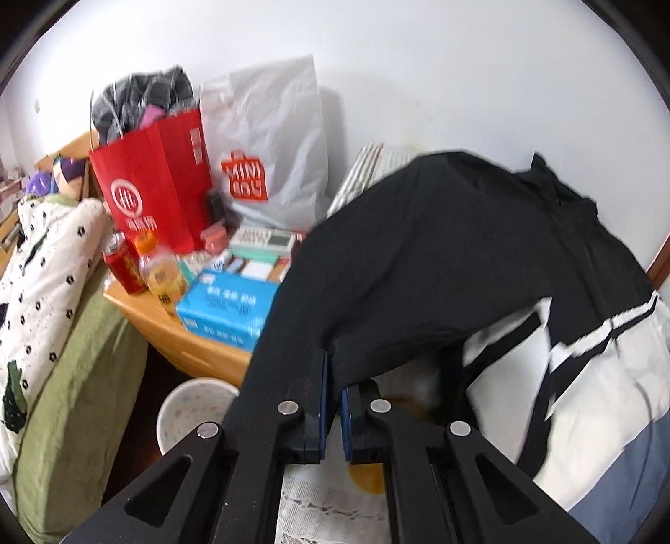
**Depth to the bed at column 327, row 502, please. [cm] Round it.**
11 centimeters.

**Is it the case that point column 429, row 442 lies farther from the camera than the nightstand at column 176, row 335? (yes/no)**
No.

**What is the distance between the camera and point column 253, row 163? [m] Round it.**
0.38 meters.

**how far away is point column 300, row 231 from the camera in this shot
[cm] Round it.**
47 centimeters.

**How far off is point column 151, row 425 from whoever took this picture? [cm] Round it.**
57 centimeters.

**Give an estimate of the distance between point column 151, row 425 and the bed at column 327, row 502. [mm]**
785 millimeters.

